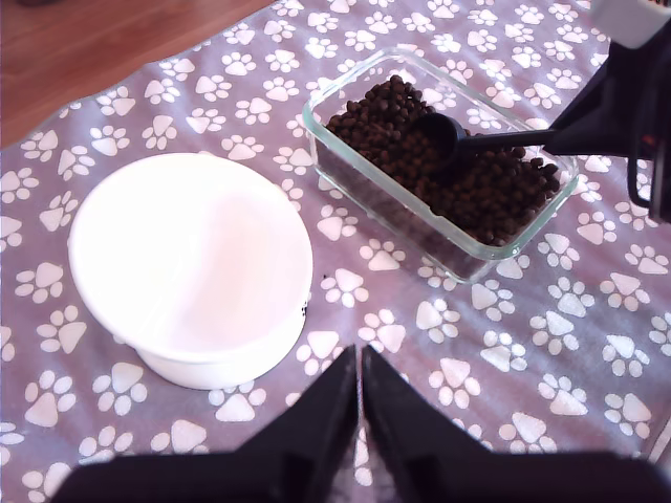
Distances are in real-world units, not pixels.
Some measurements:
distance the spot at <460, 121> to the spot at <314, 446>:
16.1 inches
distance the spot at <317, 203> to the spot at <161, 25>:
10.6 inches
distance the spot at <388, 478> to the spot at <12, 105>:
18.4 inches
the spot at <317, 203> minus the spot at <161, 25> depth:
-4.0 inches
